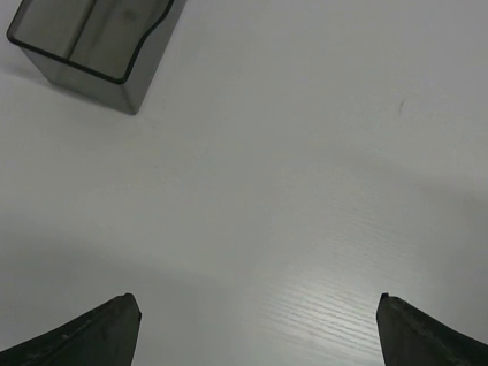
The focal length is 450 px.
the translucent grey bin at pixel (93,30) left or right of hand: left
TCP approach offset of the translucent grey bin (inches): 11.1
